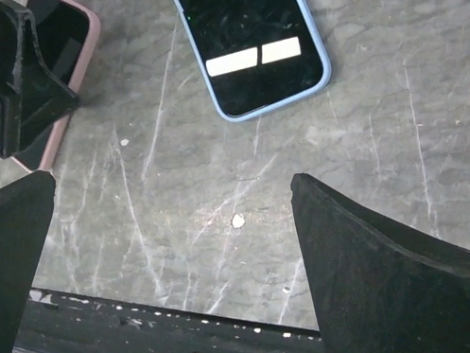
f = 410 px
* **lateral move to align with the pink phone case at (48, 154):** Left: 111 millimeters.
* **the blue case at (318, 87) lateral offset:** Right: 82 millimeters.
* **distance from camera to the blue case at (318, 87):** 237 millimeters.
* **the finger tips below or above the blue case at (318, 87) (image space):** Below.
